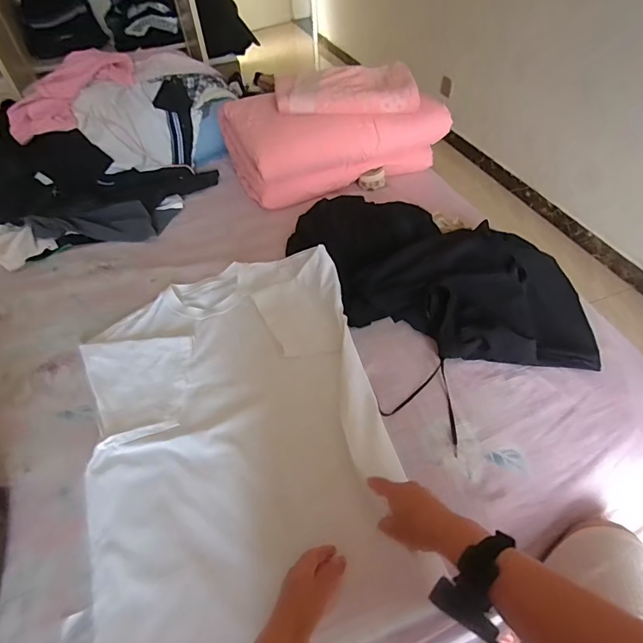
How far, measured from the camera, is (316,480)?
672mm

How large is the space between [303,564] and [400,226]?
0.688 meters

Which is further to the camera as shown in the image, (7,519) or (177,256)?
(177,256)

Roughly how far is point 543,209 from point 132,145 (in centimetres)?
168.2

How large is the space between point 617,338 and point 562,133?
1.397 meters

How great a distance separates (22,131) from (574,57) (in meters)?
1.987

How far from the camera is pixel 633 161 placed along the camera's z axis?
1.523m

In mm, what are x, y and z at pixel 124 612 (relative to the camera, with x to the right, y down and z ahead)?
(-267, 395, 566)

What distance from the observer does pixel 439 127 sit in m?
1.208

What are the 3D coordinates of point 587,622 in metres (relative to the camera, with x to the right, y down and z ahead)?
(0.218, 0.247, 0.343)

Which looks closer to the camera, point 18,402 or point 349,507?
point 349,507

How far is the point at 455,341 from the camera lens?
78.2cm

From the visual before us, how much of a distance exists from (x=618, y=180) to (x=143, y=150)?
1.705m

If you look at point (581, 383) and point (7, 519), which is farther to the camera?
point (581, 383)

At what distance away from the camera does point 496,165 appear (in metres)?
2.148

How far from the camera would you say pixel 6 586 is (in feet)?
1.973

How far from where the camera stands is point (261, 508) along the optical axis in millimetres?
644

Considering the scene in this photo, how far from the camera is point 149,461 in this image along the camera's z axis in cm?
69.3

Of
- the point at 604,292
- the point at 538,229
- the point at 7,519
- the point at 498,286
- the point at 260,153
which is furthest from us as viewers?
the point at 538,229

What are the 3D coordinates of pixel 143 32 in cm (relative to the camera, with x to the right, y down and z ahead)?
(-97.7, -158.3, 228.9)

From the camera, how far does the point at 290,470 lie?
0.676 m

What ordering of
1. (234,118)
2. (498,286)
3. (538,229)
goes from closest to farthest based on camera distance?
(498,286), (234,118), (538,229)

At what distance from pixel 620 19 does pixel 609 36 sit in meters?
0.058
